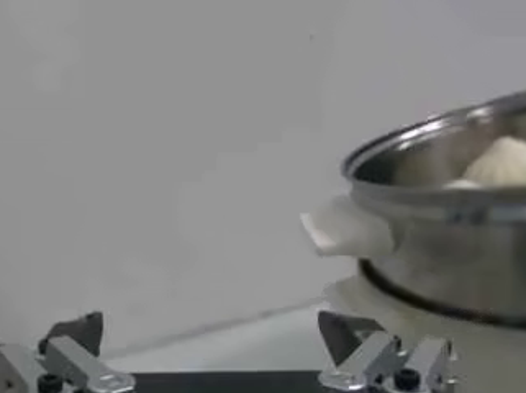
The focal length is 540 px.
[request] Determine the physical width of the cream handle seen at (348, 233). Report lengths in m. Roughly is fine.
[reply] 0.04
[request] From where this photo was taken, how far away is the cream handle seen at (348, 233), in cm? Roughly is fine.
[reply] 33
